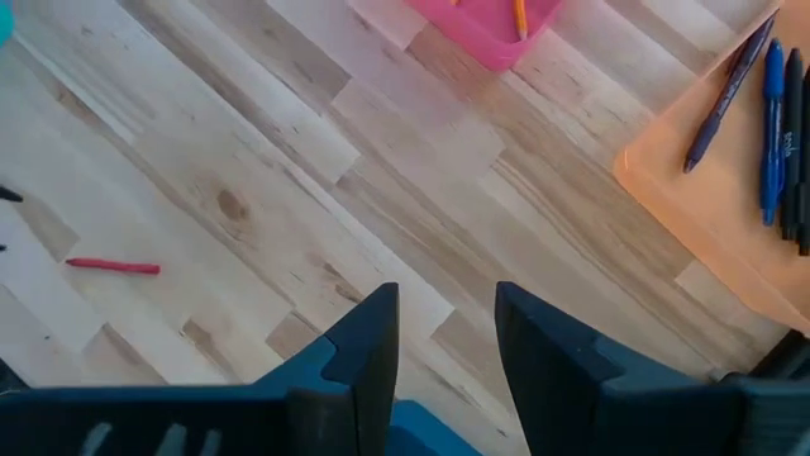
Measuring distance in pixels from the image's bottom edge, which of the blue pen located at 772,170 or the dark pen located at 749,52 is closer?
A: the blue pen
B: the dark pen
A
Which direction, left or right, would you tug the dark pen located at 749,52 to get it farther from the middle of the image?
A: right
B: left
A
